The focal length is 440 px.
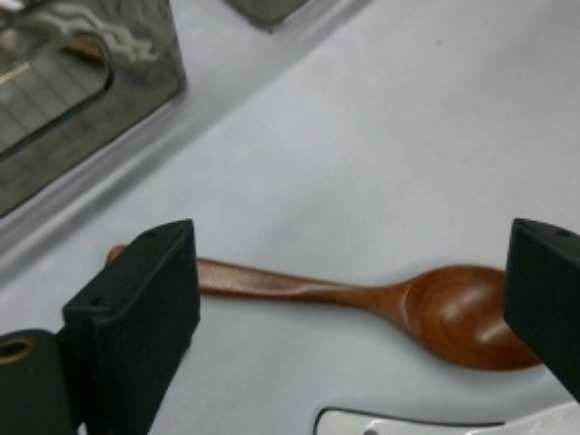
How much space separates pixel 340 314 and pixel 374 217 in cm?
4.6

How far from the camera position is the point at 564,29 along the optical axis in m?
0.239

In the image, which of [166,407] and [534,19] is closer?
[166,407]

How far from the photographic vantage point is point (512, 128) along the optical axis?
0.701ft

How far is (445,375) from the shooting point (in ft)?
0.561

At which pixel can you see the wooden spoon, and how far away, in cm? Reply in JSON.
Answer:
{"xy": [374, 300], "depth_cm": 17.0}

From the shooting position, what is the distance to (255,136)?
0.205m

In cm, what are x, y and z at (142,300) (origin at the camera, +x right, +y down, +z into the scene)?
(-2.4, 1.3, 7.3)

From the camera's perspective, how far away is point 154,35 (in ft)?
0.558

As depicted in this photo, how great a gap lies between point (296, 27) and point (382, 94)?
0.059 m

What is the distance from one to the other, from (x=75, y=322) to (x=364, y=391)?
128 millimetres

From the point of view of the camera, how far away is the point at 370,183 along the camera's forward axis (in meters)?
0.199

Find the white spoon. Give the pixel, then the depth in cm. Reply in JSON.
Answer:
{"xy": [453, 431], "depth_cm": 15.3}

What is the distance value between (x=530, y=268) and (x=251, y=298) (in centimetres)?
11.1

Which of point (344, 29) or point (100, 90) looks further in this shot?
point (344, 29)

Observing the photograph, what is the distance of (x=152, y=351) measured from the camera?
0.254ft

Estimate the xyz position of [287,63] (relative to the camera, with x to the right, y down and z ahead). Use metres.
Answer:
(-0.001, -0.077, 0.220)

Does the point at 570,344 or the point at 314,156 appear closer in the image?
the point at 570,344

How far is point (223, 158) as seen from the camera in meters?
0.200
